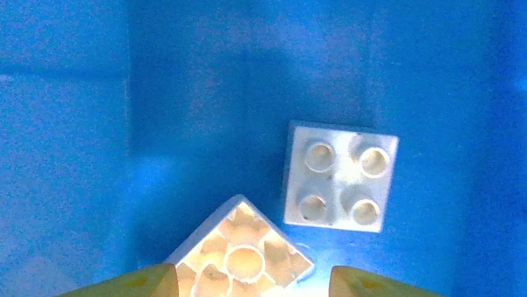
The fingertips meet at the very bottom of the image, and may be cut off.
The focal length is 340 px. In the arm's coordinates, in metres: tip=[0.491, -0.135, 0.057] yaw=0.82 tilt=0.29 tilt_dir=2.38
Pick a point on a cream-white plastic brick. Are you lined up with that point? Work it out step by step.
Cream-white plastic brick: at (339, 167)
Going straight down, the gripper lands at: (252, 255)
Offset right in the image ≈ 0.028 m
Offset up in the image ≈ 0.029 m
Image right, in the arm's axes = (cos(yaw), sin(yaw)) = (cos(0.82), sin(0.82)) = (0.682, 0.731)
Image up, in the arm's axes = (-sin(yaw), cos(yaw)) = (-0.731, 0.682)
Move = offset right · image right + offset up · image up = 0.028 · (0.682, 0.731) + 0.029 · (-0.731, 0.682) = (-0.002, 0.040) m
Target = tip + move = (0.491, -0.135) + (-0.002, 0.040) = (0.489, -0.095) m
Distance to move = √((-0.002)² + 0.040²) = 0.040 m
Lined up (within 0.02 m)? 0.040 ≥ 0.02, so no
